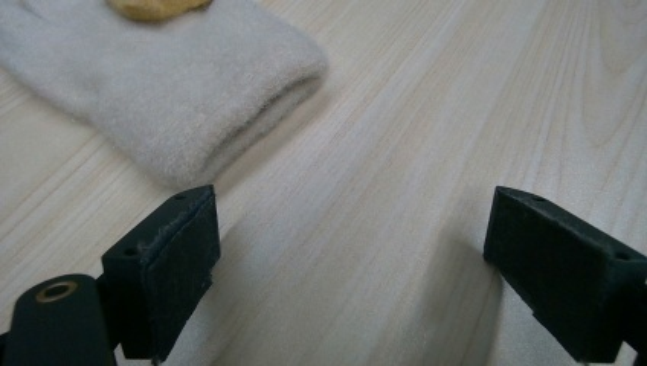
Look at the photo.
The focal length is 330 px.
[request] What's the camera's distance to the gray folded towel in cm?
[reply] 11.1
